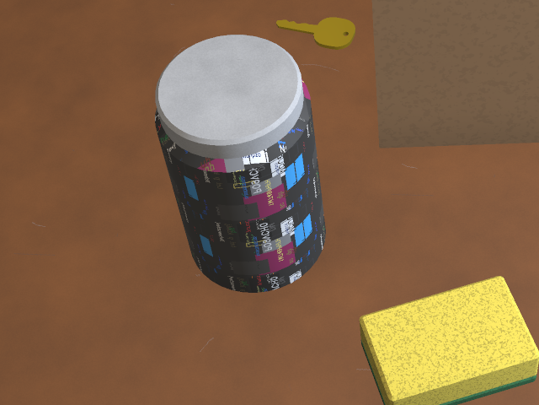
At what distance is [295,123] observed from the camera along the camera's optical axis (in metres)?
0.614

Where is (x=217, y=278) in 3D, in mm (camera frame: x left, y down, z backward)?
(31, 46, -703)

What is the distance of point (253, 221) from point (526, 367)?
17.0 centimetres

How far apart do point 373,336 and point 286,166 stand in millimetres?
109

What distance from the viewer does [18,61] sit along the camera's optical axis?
2.791 ft

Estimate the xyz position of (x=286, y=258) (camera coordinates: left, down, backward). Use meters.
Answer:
(-0.010, 0.033, -0.682)

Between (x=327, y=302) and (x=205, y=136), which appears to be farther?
(x=327, y=302)

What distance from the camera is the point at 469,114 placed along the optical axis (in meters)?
0.736

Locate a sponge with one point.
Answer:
(450, 346)

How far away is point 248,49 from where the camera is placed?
63.3 centimetres

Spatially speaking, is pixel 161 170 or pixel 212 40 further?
pixel 161 170

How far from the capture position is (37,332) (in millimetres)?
709

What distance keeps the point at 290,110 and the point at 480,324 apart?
0.162 metres

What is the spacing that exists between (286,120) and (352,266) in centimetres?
14.3

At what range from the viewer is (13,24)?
874 mm

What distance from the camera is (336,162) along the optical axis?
30.04 inches

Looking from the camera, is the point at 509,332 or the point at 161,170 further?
the point at 161,170

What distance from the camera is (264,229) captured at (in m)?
0.653
